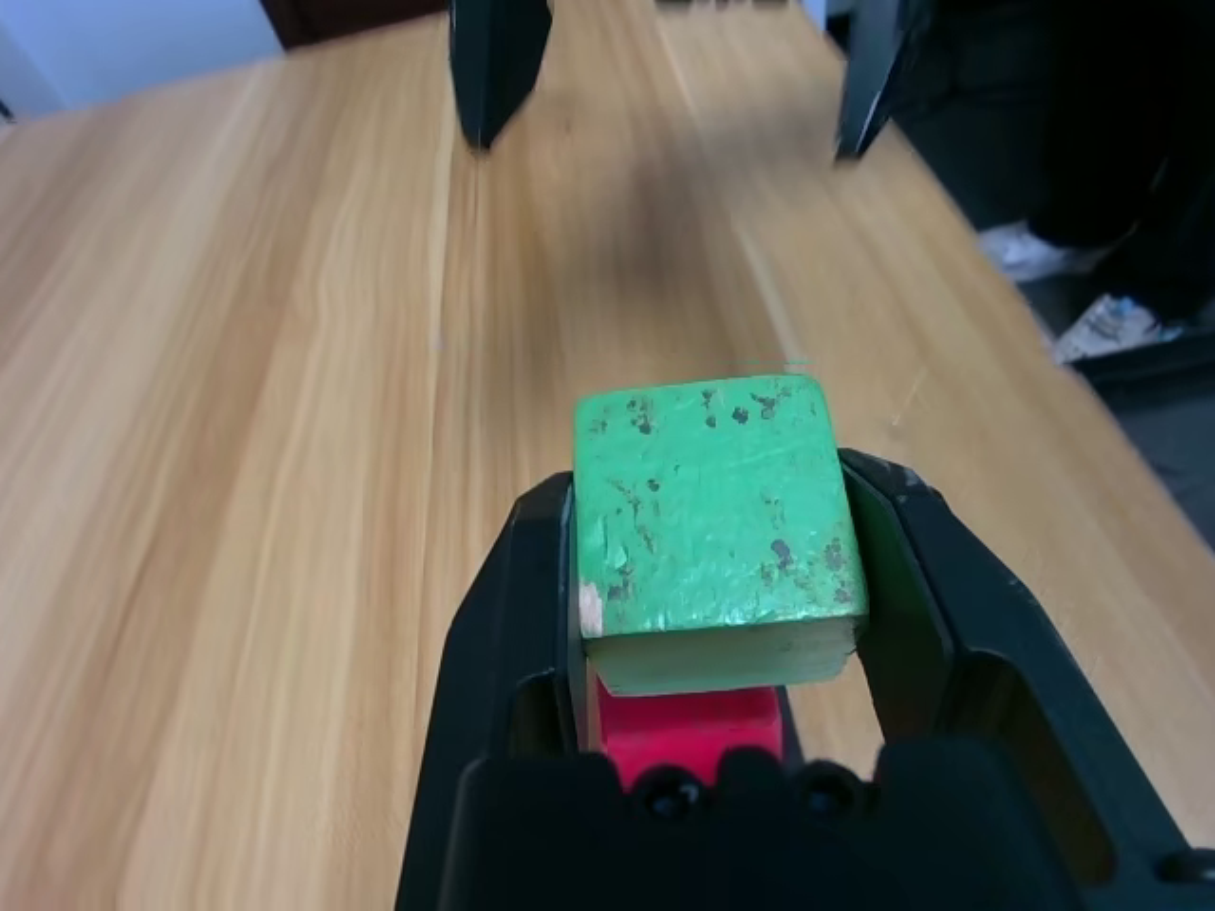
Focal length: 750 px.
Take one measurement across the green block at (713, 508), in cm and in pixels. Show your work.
True size ≈ 5.2 cm
Opposite edges: (701, 384), (731, 688)
Size in pixels = sqrt((731 - 701)^2 + (688 - 384)^2) = 305 px
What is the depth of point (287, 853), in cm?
20.2
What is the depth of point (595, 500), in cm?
11.7
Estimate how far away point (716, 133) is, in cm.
39.6
